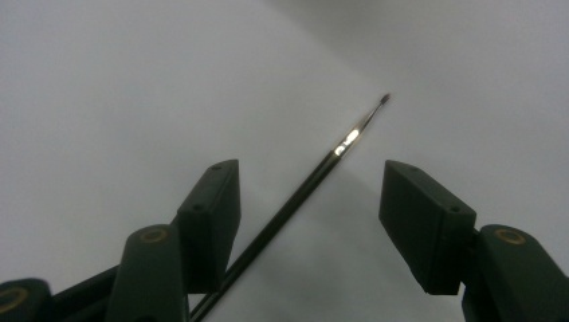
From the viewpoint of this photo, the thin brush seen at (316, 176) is 5 inches away.
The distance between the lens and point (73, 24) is 6 inches.
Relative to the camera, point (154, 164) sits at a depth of 5 inches.
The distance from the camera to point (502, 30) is 5 inches.
